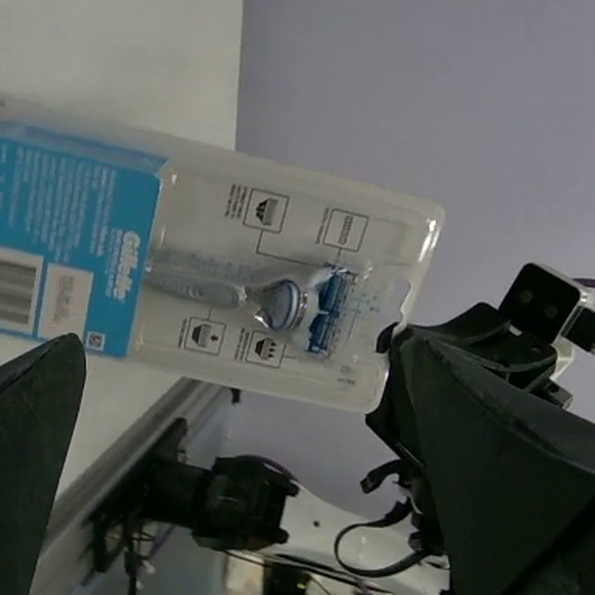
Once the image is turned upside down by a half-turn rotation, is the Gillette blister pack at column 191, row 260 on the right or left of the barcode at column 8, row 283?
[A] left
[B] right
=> A
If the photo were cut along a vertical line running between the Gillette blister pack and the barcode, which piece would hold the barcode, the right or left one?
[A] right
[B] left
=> B
